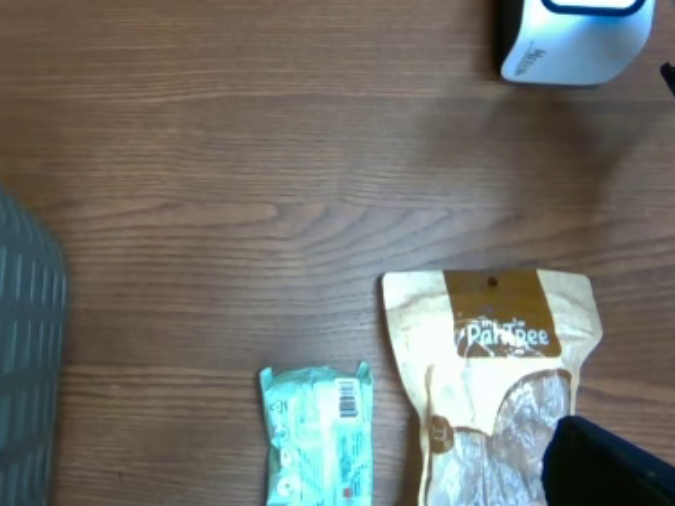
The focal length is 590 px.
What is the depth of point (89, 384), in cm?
42.0
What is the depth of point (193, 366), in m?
0.421
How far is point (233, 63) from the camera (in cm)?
46.2
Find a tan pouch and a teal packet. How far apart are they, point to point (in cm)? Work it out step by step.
Tan pouch: pixel (497, 332), depth ~ 39.0 cm
Teal packet: pixel (317, 400), depth ~ 39.5 cm
Offset across the image ~ 12.9 cm
Depth offset = 39.5 - 39.0 = 0.5 cm
Straight-line distance = sqrt(offset across the image**2 + depth offset**2) = sqrt(12.9**2 + 0.5**2) = 12.9 cm
